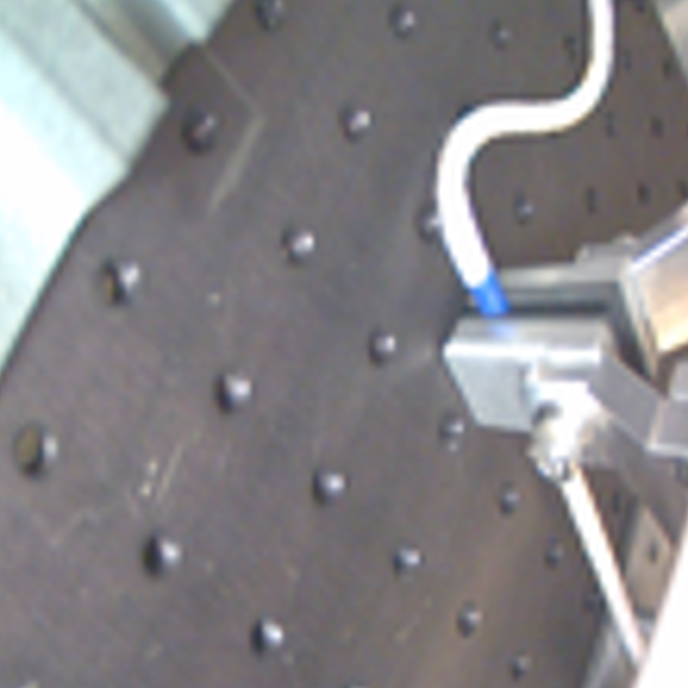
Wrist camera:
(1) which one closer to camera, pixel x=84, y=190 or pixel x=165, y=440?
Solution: pixel x=84, y=190
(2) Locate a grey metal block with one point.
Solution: x=40, y=140
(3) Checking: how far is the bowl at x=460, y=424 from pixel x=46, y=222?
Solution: No bowl in view, so I can't say.
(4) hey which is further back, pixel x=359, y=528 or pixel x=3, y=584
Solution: pixel x=359, y=528
